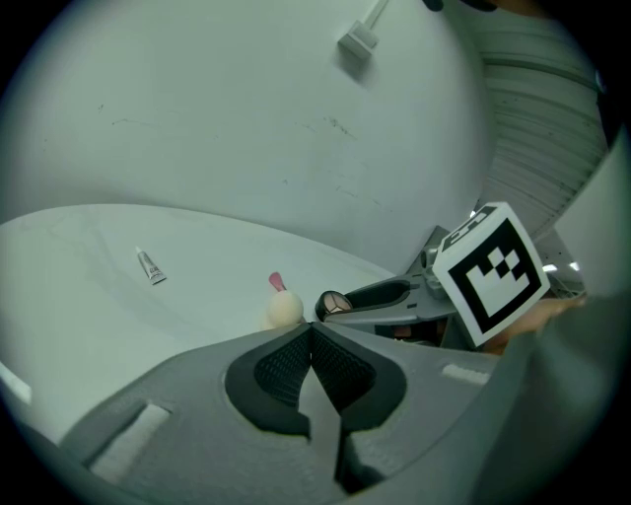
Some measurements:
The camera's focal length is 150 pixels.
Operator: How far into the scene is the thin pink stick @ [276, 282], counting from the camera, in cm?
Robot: 21.1
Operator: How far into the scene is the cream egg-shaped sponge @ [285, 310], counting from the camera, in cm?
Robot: 13.9
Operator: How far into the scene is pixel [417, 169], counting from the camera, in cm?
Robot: 50.9
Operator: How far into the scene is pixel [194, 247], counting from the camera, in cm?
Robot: 20.4
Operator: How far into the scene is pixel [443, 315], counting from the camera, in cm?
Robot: 8.0
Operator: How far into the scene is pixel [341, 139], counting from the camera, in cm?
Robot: 34.5
